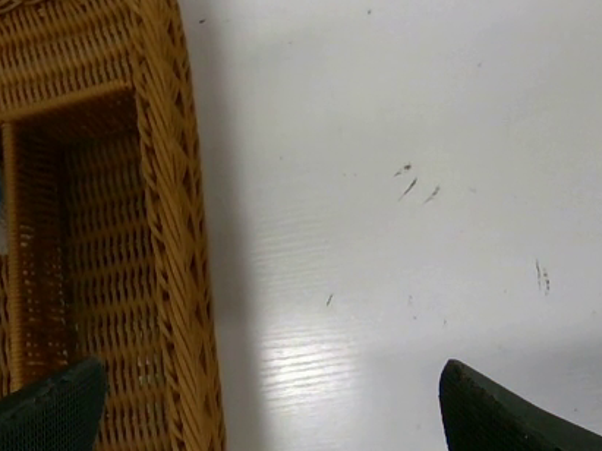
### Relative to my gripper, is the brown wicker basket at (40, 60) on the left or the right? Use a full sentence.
With respect to the fingers, the brown wicker basket at (40, 60) is located on the left.

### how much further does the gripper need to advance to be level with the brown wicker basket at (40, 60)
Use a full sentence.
The approach depth from the fingertips to the brown wicker basket at (40, 60) is about 29.9 centimeters.

